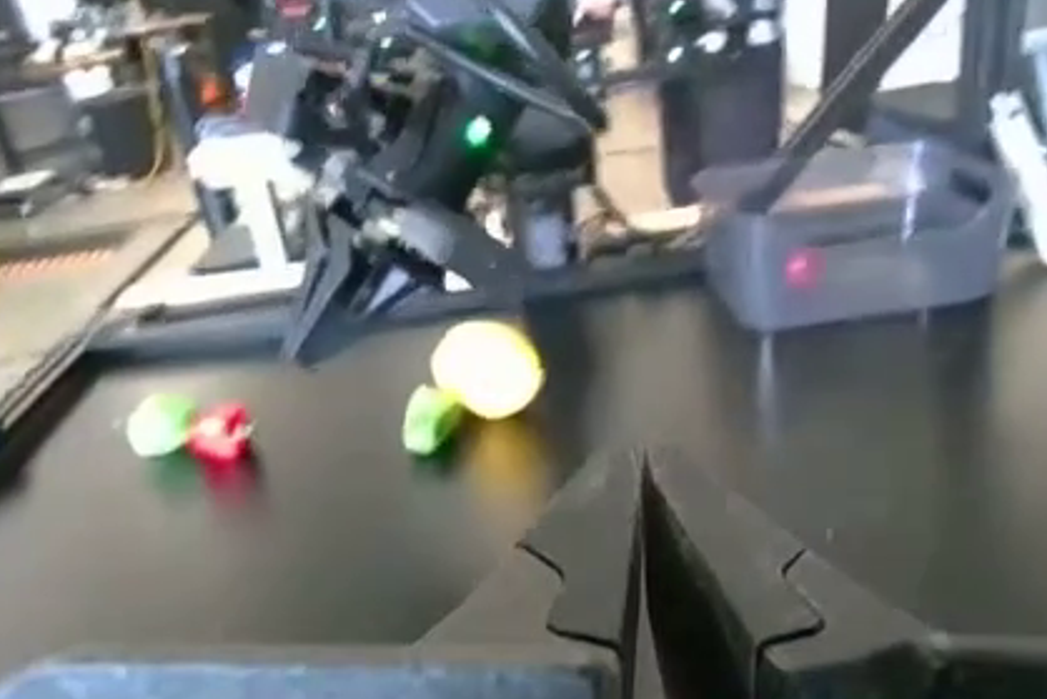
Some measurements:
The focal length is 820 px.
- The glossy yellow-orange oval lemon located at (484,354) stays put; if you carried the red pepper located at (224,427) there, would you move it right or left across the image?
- right
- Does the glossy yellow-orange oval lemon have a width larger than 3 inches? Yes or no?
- no
